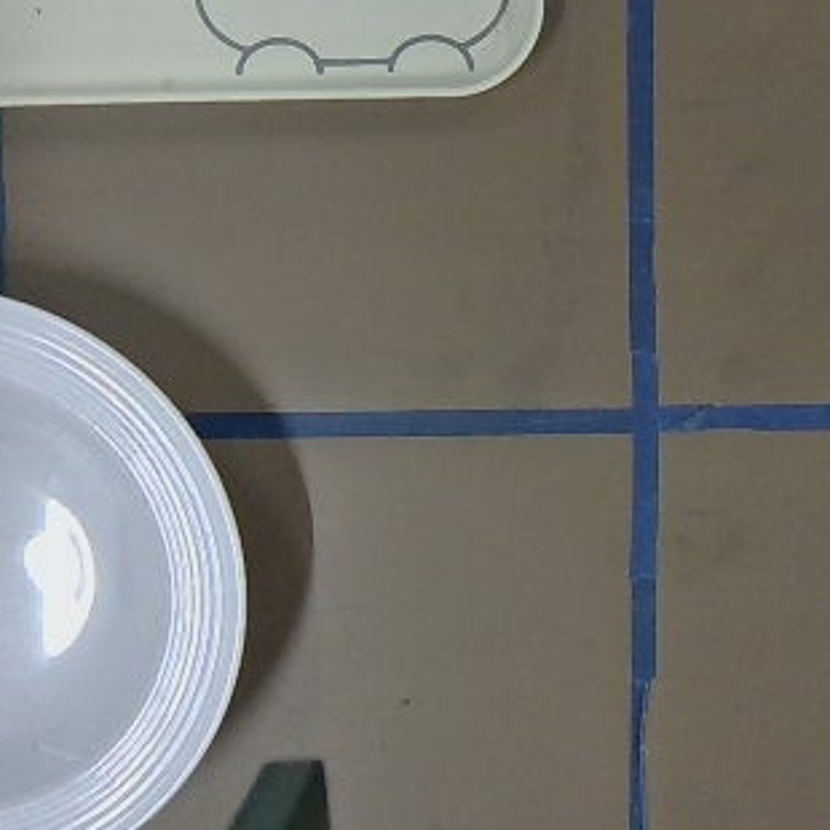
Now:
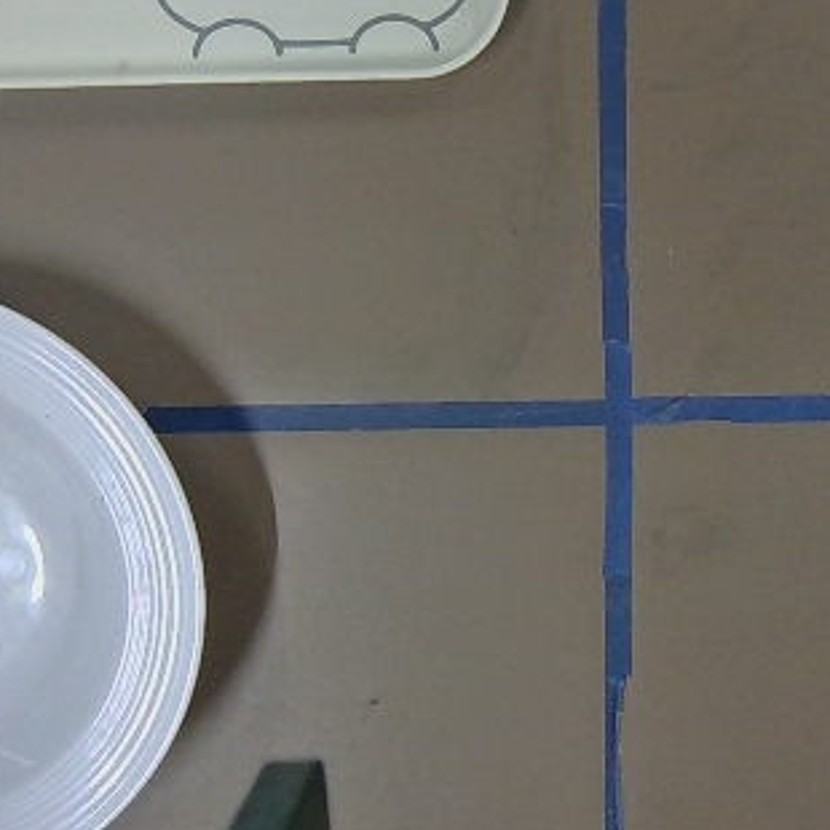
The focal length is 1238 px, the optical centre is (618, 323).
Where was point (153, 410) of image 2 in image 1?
[198, 416]
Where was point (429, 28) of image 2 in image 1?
[465, 48]
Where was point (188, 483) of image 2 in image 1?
[231, 487]
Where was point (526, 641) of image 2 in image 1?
[554, 642]
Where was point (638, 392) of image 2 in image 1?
[664, 400]
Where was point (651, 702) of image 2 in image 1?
[676, 703]
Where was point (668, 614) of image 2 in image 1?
[692, 617]
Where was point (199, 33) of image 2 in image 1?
[243, 52]
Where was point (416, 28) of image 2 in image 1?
[453, 48]
